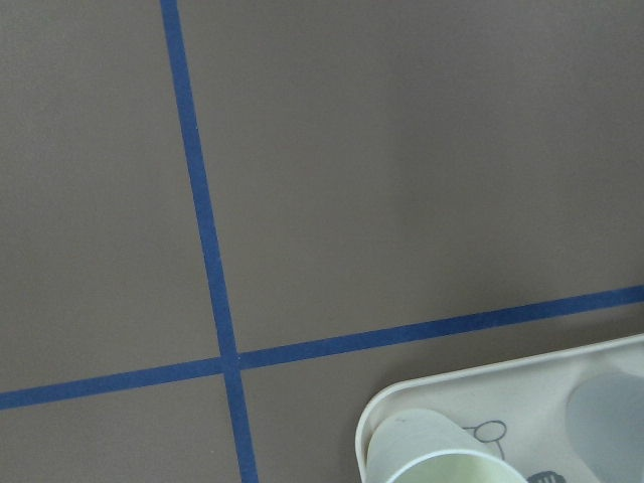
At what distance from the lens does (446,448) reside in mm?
199

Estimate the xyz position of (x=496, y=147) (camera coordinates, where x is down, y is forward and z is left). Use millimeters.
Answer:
(-58, 281, -104)

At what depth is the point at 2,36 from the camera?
28.0 cm

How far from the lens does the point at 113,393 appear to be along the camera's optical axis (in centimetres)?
27.8

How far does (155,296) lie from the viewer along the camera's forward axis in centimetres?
27.9

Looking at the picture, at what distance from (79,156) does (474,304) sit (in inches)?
9.92

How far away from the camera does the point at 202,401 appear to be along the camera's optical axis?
0.278 m

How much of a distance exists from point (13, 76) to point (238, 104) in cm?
13.7

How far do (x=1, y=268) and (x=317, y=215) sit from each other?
7.54 inches

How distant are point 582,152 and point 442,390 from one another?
6.52 inches

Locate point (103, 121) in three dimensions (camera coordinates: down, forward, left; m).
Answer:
(-0.074, 0.280, 0.131)

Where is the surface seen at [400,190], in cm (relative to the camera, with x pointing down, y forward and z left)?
(-3.2, 28.0, -4.7)

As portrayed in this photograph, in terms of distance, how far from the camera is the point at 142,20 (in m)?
0.281

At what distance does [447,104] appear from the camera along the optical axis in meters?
0.281

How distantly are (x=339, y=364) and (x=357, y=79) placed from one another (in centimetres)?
17.1

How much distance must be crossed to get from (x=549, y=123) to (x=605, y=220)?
6.7cm

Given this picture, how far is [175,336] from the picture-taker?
279 mm

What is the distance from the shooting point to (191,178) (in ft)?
0.918
